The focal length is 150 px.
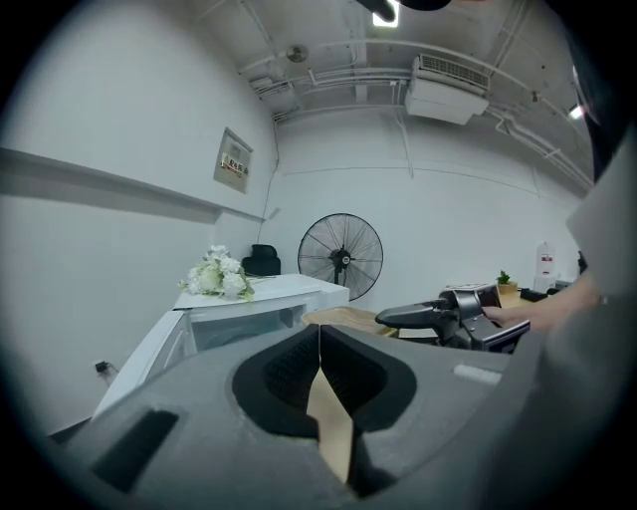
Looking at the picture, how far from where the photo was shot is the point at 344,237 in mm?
1306

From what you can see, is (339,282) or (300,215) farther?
(300,215)

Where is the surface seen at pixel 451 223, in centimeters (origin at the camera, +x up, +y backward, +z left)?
(34.5, -145.6, -159.9)

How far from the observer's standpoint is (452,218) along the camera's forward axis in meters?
1.450

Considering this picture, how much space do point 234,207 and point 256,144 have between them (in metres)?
0.863

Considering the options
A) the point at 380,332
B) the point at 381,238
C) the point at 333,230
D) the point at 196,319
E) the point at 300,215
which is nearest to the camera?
the point at 380,332

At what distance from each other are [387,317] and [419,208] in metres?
1.841

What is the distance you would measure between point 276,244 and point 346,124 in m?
1.916

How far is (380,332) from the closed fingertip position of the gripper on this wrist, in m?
0.129

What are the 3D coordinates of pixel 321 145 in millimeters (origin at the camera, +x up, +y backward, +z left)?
(1424, -1770, -43)

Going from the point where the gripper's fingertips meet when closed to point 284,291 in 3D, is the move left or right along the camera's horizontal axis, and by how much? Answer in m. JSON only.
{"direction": "left", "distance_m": 0.101}

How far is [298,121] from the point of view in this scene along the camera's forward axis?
1802mm

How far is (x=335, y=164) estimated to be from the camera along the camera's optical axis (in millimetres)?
1745

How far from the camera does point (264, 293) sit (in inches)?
14.05

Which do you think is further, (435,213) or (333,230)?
(435,213)

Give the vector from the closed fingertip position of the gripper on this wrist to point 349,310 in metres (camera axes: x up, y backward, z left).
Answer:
(-0.056, -0.160, -0.051)

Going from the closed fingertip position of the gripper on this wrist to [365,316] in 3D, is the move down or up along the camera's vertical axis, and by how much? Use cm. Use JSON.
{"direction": "down", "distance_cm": 5.8}

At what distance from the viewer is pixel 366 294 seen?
1.694 meters

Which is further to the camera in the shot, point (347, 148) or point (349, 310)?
point (347, 148)

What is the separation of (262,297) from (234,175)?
1.465 metres

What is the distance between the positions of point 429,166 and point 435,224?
2.454 feet

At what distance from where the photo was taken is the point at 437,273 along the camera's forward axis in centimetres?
150.8

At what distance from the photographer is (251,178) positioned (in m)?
1.507

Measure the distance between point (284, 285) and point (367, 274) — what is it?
1.072 metres

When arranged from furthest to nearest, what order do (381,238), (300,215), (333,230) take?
(300,215) → (381,238) → (333,230)

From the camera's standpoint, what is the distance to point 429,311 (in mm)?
167

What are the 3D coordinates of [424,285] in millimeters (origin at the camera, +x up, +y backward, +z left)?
(-393, -1546, -1249)
